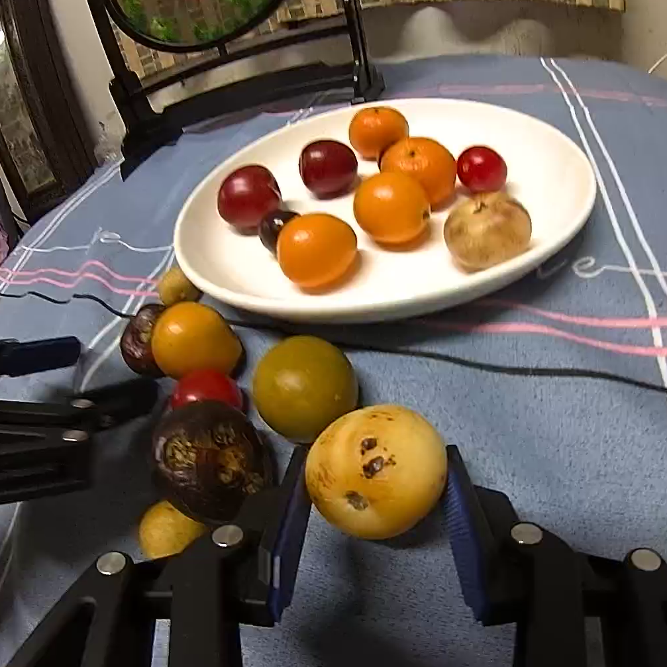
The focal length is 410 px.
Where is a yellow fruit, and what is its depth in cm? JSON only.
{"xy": [375, 473], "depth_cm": 9.7}
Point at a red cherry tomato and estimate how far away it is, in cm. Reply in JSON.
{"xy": [481, 169], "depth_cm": 21.2}
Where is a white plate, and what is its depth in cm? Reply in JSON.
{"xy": [551, 177], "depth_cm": 21.4}
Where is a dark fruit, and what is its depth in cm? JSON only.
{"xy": [209, 456], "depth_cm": 11.9}
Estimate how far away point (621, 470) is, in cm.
11.8
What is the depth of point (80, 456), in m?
0.10
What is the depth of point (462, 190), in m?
0.23
